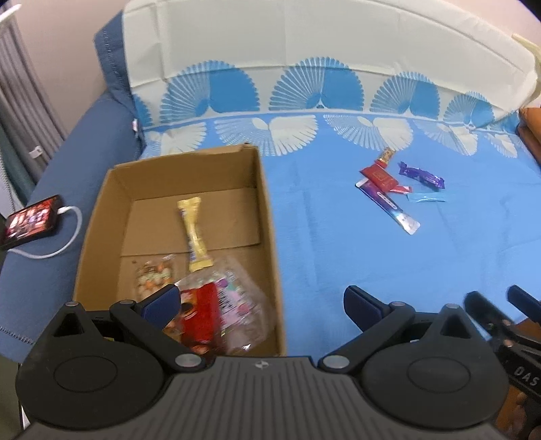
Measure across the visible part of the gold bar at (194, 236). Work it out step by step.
Actual span ≈ 11.9 cm
Endpoints: (188, 199), (201, 269)
Span in the image = sqrt((201 - 188)^2 + (269 - 199)^2) = 71 px
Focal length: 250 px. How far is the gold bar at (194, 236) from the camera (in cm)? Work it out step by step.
Depth = focal length * actual span / span in the image = 250 * 11.9 / 71 = 41.9 cm
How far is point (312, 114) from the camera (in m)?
0.633
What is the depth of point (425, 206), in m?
0.467
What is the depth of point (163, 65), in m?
0.493
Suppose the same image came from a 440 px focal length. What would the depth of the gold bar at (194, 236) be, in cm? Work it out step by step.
Depth = focal length * actual span / span in the image = 440 * 11.9 / 71 = 73.7 cm
